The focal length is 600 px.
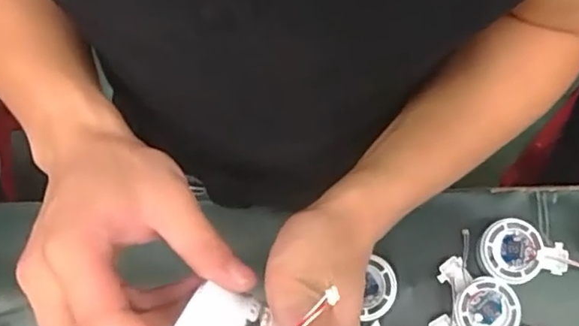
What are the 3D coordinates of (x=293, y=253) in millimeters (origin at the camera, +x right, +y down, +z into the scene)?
(4, 42, 288)

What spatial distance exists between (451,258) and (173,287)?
32.1 centimetres

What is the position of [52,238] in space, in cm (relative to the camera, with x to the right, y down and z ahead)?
(-10.1, 3.2, 28.2)

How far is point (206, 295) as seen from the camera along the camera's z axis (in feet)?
0.963

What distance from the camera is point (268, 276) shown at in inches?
11.47

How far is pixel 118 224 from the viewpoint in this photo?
29.2 cm

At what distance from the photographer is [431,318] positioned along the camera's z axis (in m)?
0.562

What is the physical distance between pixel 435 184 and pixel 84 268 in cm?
18.9

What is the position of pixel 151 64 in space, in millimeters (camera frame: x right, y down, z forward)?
(-70, -53, 323)

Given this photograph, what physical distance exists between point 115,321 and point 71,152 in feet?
0.322

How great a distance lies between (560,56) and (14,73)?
13.00 inches

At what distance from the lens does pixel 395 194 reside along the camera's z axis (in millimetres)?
332

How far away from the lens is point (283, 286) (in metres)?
0.280

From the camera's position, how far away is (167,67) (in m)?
0.325

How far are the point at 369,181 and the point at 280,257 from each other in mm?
69

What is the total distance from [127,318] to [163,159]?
89 mm

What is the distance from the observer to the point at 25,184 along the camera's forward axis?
1.031 metres

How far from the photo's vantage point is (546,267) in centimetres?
54.6
